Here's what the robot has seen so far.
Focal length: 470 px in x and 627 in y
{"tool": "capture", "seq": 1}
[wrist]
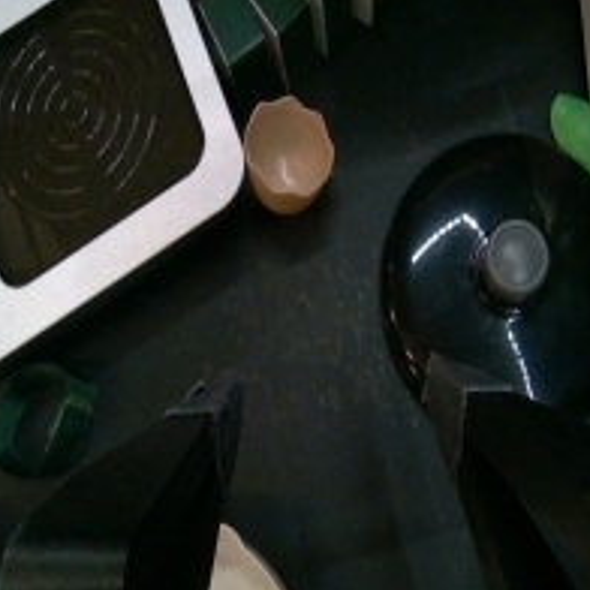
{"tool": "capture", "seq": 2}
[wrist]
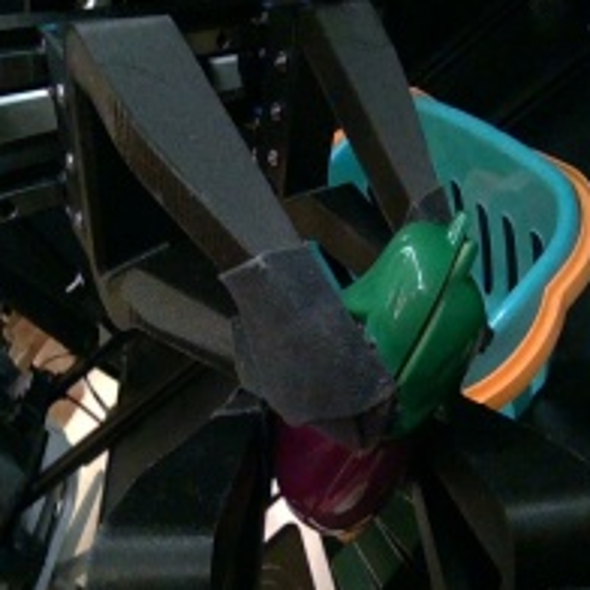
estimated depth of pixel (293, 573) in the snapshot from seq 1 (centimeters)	23.7
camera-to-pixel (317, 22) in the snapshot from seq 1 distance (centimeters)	28.4
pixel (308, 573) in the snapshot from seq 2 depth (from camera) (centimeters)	41.3
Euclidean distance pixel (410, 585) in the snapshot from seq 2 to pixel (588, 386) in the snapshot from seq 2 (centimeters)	18.9
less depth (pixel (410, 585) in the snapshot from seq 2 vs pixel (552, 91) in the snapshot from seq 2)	pixel (410, 585) in the snapshot from seq 2
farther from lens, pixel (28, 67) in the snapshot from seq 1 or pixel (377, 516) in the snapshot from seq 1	pixel (28, 67) in the snapshot from seq 1
